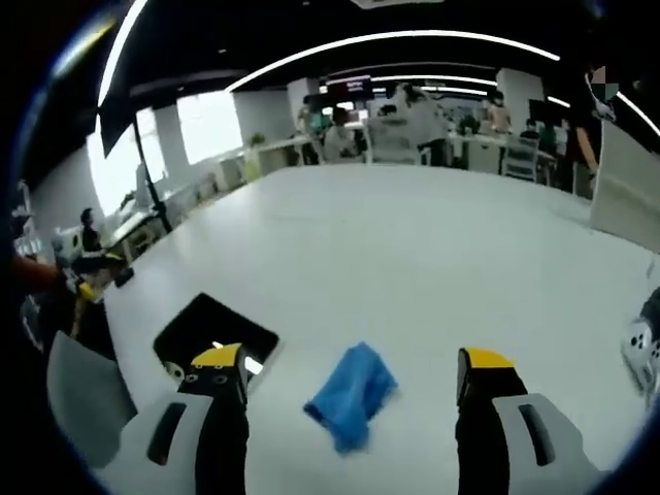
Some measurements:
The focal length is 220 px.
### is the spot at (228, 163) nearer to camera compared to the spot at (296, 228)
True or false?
false

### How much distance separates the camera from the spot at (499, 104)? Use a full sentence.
The distance between the lens and the spot at (499, 104) is 2.31 meters.

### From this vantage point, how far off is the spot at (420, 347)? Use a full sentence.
The distance from the camera to the spot at (420, 347) comes out to 0.24 meters.

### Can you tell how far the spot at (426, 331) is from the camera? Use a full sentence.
The spot at (426, 331) is at a depth of 0.25 meters.

